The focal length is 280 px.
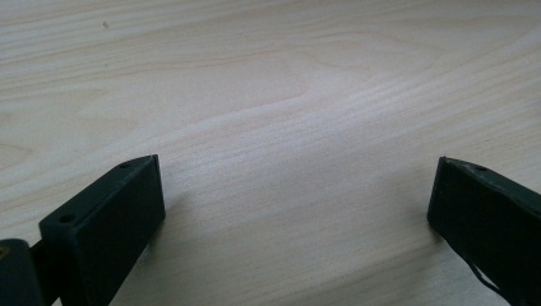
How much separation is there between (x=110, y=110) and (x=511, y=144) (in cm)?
16.9

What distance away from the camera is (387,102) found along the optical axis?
0.399 feet

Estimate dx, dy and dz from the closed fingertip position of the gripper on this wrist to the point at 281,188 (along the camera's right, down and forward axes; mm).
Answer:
(-6, 6, -9)

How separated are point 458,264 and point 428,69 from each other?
0.283 feet

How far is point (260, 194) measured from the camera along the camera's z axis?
0.103 metres

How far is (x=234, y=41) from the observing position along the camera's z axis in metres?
0.139

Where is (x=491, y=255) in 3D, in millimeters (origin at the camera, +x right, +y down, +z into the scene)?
(50, 23, 62)

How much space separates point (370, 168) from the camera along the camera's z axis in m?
0.108

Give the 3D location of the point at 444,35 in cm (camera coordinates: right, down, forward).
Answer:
(8.9, -6.0, 14.0)

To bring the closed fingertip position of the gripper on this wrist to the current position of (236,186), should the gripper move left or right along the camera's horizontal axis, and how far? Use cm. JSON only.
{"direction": "left", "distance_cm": 2.2}

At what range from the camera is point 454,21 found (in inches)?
5.72

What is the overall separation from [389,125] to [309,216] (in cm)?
5.2

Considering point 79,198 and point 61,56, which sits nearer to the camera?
point 79,198

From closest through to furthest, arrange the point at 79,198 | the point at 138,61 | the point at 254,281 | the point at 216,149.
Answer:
the point at 79,198
the point at 254,281
the point at 216,149
the point at 138,61

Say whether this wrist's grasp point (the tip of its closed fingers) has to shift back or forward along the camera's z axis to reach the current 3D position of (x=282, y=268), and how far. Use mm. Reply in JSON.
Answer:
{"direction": "back", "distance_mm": 21}

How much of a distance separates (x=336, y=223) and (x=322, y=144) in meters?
0.032

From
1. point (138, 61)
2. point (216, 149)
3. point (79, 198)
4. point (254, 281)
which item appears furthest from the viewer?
point (138, 61)

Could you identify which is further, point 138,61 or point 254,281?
point 138,61

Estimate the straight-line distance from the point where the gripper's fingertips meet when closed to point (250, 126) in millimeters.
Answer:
26

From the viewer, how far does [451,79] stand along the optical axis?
0.127 m

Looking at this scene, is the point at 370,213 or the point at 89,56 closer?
the point at 370,213

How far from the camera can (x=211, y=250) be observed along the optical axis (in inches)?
3.73

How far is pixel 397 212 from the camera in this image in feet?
0.329

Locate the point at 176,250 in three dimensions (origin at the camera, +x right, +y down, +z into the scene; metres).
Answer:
(-0.032, 0.033, 0.095)

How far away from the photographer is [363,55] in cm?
13.4

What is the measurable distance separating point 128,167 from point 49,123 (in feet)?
0.229

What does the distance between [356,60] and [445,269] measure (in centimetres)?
9.5
